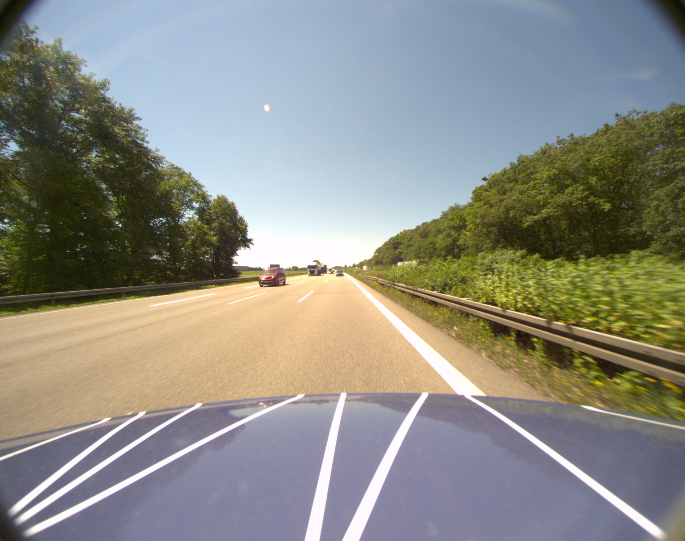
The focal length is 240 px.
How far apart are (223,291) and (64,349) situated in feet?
53.6

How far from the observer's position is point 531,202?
3750 centimetres

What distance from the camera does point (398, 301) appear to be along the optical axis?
1120 cm

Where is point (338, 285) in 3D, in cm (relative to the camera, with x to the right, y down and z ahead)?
(-58, 122, 2404)

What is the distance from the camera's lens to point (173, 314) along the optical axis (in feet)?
32.9

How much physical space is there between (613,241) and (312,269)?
56.5 metres

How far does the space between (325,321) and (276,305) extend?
4839 millimetres

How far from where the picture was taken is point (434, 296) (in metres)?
8.08

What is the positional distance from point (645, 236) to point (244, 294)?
152ft

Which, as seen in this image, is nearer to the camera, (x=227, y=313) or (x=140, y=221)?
(x=227, y=313)

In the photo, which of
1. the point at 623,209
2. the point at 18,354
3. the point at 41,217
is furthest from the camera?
the point at 623,209

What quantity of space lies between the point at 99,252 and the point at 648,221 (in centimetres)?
5051

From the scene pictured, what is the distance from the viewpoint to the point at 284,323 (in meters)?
7.58

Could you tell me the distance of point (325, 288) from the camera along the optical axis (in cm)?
2119

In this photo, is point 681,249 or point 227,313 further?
point 681,249

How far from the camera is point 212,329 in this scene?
23.3 ft

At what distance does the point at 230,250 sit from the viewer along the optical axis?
41.7 metres

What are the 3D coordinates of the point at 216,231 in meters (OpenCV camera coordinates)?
(-21.52, -7.09, 40.79)

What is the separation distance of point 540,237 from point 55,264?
62457mm

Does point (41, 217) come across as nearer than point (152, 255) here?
Yes

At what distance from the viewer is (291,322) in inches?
305

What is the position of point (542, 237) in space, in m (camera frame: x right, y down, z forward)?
(34.62, -6.30, 41.90)

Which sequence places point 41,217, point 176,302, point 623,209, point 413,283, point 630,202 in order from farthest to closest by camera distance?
point 630,202 → point 623,209 → point 41,217 → point 176,302 → point 413,283
